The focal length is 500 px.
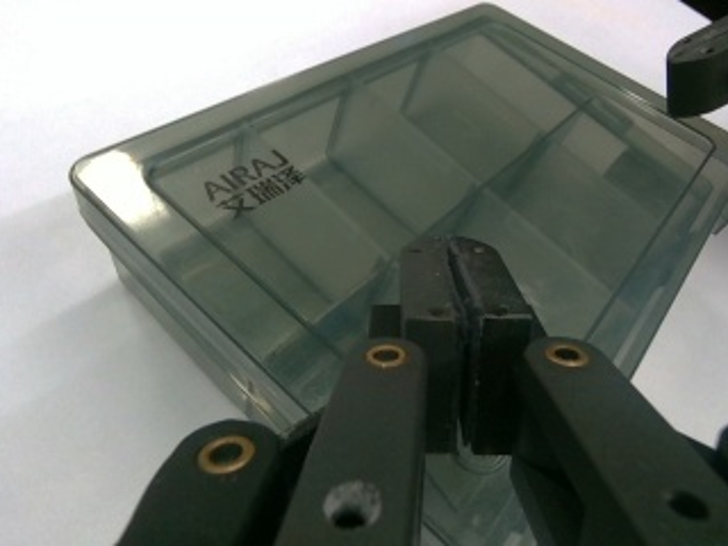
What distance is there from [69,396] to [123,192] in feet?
0.19

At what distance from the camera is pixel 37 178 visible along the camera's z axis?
0.573 feet

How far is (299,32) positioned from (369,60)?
89 mm

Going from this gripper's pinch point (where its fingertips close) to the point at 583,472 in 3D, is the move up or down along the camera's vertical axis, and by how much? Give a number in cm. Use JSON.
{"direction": "down", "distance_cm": 1.9}

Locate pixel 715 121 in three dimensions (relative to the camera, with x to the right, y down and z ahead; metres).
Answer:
(0.237, -0.102, 0.317)

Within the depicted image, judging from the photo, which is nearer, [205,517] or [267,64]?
[205,517]

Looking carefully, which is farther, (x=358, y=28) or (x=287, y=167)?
(x=358, y=28)

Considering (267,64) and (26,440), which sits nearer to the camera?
(26,440)

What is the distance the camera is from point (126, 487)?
0.431 feet

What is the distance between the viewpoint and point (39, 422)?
0.14m

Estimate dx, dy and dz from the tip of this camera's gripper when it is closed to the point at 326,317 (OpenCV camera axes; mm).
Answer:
(-26, 9, 13)

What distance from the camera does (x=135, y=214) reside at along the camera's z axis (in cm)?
12.9

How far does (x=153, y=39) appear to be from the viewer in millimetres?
227

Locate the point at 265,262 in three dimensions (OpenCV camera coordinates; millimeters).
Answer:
(-26, -3, 132)

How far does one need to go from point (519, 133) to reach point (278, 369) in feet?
0.46

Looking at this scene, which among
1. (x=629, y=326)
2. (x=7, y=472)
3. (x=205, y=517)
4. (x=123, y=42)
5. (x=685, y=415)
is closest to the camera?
(x=205, y=517)

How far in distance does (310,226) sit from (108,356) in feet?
0.23

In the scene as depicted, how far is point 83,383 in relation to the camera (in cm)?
14.3

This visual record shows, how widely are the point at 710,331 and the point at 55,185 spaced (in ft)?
0.89

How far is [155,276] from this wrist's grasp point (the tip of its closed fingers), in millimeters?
68

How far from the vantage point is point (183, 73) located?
21.9cm

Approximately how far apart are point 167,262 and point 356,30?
20.2 cm

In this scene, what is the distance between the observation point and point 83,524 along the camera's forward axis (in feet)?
0.41

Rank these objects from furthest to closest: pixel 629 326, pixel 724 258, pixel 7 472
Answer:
pixel 724 258 > pixel 629 326 > pixel 7 472

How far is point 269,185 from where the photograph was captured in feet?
0.48

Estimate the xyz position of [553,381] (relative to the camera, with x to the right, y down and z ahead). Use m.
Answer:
(0.026, 0.015, 0.066)

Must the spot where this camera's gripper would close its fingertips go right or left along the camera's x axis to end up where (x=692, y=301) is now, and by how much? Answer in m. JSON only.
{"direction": "right", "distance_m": 0.137}
